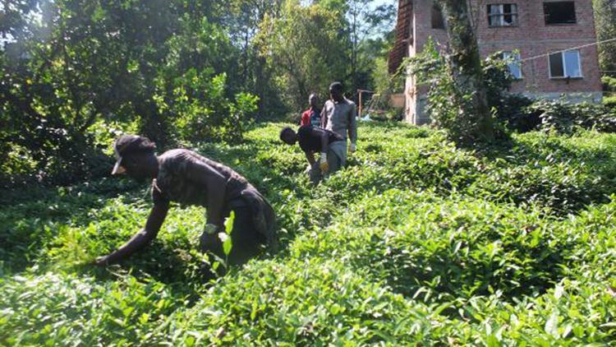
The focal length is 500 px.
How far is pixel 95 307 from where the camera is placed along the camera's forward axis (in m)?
2.95

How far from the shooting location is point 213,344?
2631mm

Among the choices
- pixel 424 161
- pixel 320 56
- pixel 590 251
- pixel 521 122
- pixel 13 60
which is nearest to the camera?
pixel 590 251

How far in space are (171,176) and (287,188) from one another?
353cm

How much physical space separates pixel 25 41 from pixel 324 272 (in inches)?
317

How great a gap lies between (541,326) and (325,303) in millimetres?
1127

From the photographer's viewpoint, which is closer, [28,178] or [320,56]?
[28,178]

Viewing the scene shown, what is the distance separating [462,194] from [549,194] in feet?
3.27

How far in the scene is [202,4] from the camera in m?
12.5

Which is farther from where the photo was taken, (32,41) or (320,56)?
(320,56)

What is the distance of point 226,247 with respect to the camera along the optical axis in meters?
3.03

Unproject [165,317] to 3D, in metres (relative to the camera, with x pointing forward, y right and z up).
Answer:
(2.98, -0.85, -0.86)

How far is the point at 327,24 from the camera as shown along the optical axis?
28453mm

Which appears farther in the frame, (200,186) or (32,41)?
(32,41)

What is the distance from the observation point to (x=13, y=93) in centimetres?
857

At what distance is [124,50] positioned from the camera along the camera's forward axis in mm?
10164

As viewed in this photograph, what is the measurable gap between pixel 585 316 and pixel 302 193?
489cm

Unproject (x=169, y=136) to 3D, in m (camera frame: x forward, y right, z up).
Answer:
(11.93, -3.31, 0.89)

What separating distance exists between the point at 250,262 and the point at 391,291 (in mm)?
1042

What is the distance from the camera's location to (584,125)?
47.7ft

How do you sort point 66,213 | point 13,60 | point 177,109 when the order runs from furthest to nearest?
point 177,109, point 13,60, point 66,213

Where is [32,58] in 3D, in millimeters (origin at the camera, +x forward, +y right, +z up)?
(9102, -5022, 2088)

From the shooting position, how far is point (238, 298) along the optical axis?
2986mm
